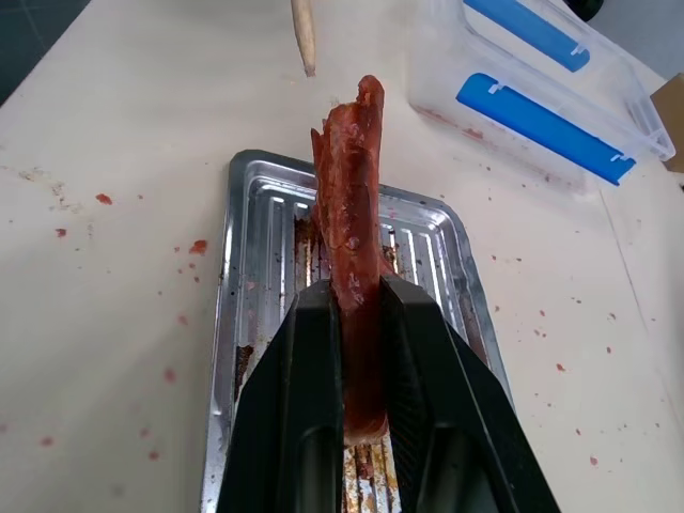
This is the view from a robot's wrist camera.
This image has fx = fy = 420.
Find the distance between the sausage near (357, 267) and the camera.
3.4 inches
Point (545, 26) is less than 33 inches from camera, true? (Y/N)
Y
Depth reading at point (413, 338)?
2.7 inches
Measure how far the sausage near (357, 267) and point (413, 338) are from each other.
0.9 inches
Depth check: is point (483, 244) in front of point (92, 210) from the camera's point of view? (Y/N)
N
Depth ordering question: point (48, 64) in front of point (195, 419) relative to the camera? (Y/N)
N
